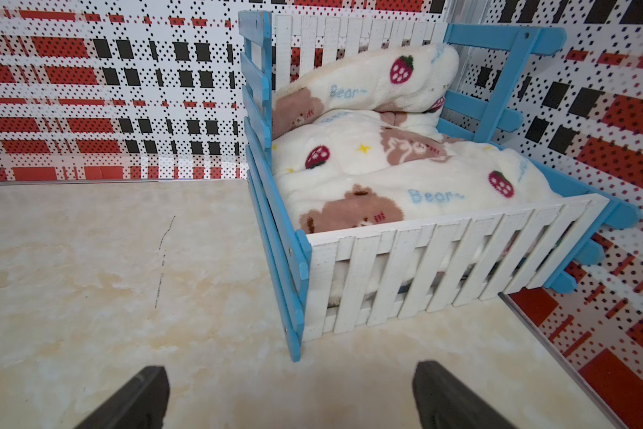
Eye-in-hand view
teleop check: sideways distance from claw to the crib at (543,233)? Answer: Approximately 9.0 in right.
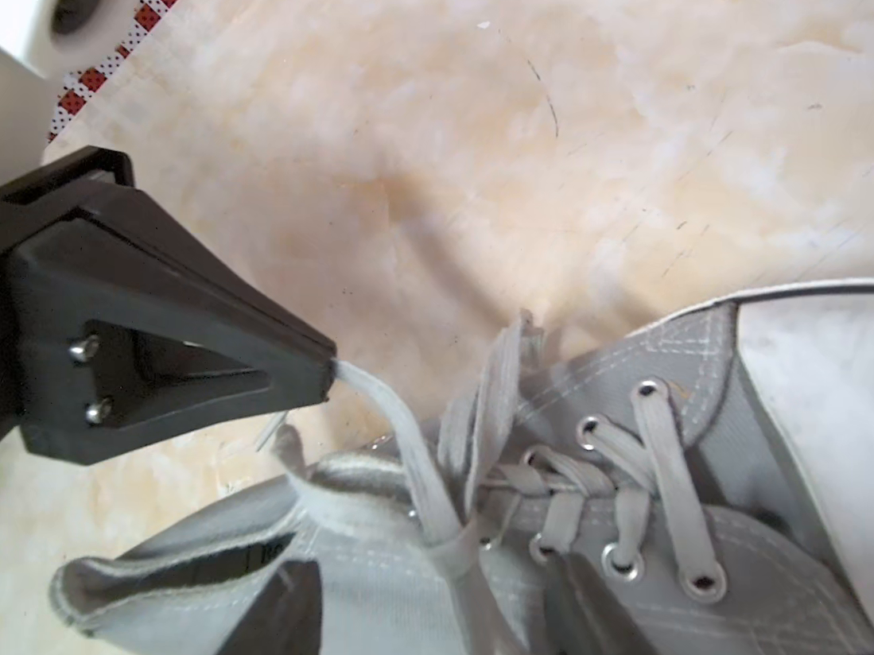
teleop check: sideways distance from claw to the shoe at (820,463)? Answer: Approximately 3.3 in right.
